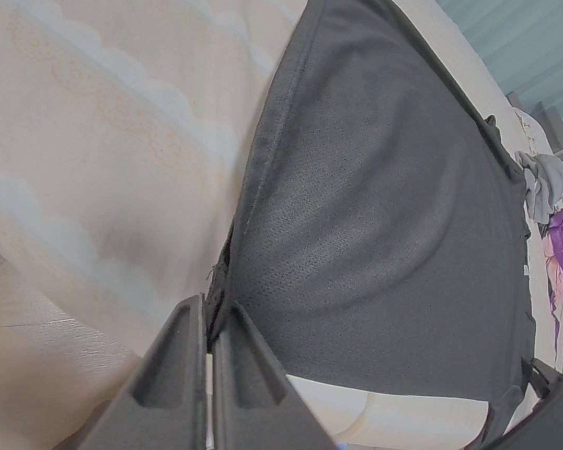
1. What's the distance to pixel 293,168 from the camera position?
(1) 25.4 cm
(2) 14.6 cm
(2) 14.6 cm
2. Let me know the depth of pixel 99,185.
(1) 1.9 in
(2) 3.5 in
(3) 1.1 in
(2) 3.5 in
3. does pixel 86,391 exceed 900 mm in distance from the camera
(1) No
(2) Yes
(1) No
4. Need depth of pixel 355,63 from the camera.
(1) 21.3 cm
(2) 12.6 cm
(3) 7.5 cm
(1) 21.3 cm
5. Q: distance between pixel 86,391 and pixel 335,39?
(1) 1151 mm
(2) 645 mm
(2) 645 mm
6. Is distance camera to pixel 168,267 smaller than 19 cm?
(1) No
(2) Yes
(2) Yes
